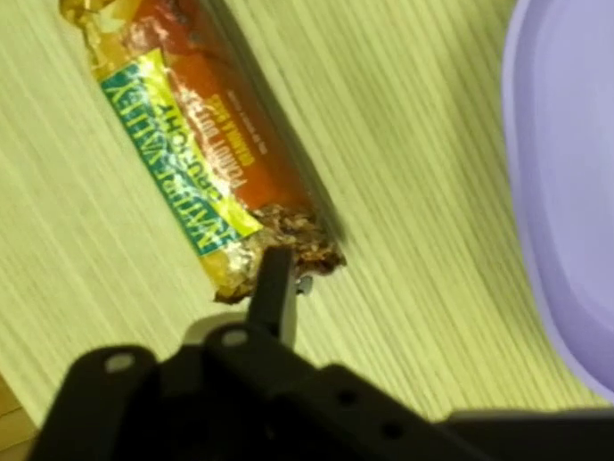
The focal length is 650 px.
Q1. Between the Nature Valley bar at column 186, row 114 and the spot at pixel column 264, row 87, how far is it?
[1] 34 mm
[2] 17 mm
[3] 9 mm
[4] 4 mm
A1. [1] 34 mm

Q2. Which object, the spot at pixel column 339, row 433 or the Nature Valley bar at column 186, row 114, has more distance to the camera?
[1] the spot at pixel column 339, row 433
[2] the Nature Valley bar at column 186, row 114
A2. [2] the Nature Valley bar at column 186, row 114

Q3. how far is it the spot at pixel column 479, row 319 to the spot at pixel column 405, row 445
[1] 173 mm
[2] 55 mm
[3] 118 mm
[4] 81 mm
A3. [1] 173 mm

Q4. Order the spot at pixel column 405, row 445 and the spot at pixel column 479, row 319 by distance to the camera: which is closest?
[1] the spot at pixel column 405, row 445
[2] the spot at pixel column 479, row 319
A4. [1] the spot at pixel column 405, row 445

Q5. How long would a straight line from the spot at pixel column 254, row 267 to the spot at pixel column 454, row 238 be?
[1] 74 mm
[2] 38 mm
[3] 146 mm
[4] 19 mm
A5. [1] 74 mm

